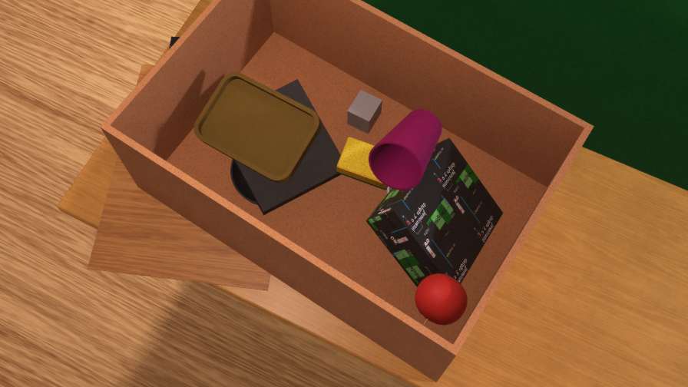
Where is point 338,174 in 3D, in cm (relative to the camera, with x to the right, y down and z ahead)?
(-0.9, -3.1, 122.9)

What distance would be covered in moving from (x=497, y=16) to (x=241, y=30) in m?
0.48

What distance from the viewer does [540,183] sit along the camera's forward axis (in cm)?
129.1

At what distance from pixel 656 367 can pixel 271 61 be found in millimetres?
841

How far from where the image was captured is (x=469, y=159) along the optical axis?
1311 millimetres

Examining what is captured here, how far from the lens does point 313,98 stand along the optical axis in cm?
135.8

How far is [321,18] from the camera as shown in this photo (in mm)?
1273

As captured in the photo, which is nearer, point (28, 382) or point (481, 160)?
point (481, 160)

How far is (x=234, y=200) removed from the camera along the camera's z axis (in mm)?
1279

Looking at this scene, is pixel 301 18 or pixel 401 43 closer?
pixel 401 43

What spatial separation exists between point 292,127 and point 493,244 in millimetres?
388

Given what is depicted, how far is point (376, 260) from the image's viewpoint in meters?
1.24

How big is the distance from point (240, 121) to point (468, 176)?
1.229ft

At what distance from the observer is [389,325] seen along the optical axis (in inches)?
40.84

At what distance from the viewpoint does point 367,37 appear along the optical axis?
1236 mm

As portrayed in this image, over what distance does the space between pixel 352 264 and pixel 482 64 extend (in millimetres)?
564

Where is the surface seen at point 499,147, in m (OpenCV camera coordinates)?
(0.265, -0.079, 1.274)

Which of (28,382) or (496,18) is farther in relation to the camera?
(28,382)

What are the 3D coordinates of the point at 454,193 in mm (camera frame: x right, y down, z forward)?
(168, -1, 1139)

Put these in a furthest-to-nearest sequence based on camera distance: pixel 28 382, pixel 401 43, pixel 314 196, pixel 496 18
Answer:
pixel 28 382 > pixel 496 18 > pixel 314 196 > pixel 401 43

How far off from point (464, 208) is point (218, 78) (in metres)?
0.49

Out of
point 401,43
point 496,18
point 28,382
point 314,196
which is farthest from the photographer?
point 28,382

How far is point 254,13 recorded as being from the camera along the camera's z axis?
1304 millimetres
